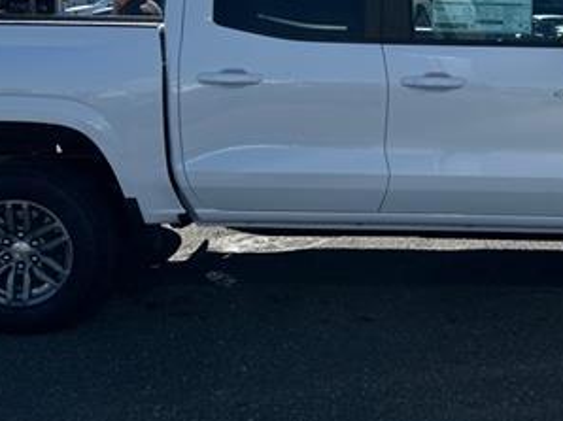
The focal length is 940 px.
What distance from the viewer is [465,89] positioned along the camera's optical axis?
4371 millimetres

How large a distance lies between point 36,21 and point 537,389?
9.62 feet

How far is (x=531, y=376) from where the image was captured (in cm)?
419

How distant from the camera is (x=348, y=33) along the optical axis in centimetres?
447

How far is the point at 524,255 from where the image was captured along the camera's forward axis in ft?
19.7

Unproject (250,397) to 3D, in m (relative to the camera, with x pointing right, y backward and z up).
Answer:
(-0.13, -4.07, -0.78)

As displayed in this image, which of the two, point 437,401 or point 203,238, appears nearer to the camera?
point 437,401

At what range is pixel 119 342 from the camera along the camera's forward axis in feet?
15.5

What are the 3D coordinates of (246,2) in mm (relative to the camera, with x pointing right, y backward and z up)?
(-171, -4548, 1011)

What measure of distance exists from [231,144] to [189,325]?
1.00 meters

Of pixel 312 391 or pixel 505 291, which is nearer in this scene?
pixel 312 391

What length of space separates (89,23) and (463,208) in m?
2.03

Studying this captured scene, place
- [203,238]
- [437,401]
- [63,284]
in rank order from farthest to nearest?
[203,238]
[63,284]
[437,401]

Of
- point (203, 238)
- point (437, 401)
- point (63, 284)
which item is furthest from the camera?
point (203, 238)

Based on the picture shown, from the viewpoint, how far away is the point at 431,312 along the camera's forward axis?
16.4ft

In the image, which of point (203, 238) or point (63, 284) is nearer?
point (63, 284)

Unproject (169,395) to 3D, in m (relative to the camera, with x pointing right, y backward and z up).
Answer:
(-0.47, -4.13, -0.77)

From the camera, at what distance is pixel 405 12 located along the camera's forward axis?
4.46 m

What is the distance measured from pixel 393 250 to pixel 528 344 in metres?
1.75

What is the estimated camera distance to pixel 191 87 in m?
4.48

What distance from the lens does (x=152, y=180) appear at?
4.64 m

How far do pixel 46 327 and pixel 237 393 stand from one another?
1.23 meters

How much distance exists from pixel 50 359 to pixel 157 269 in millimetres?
1439
